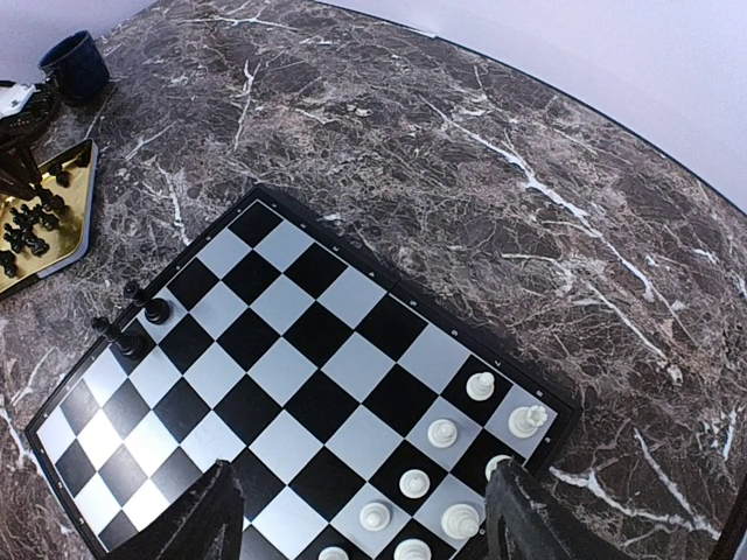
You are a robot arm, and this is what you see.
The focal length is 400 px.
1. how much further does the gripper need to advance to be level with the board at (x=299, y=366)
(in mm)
125 mm
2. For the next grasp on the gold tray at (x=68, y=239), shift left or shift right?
Left
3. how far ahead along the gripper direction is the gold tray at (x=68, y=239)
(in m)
0.244 m
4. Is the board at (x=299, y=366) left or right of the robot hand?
Left
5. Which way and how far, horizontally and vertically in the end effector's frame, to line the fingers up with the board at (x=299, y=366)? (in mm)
39 mm to the left; 59 mm down
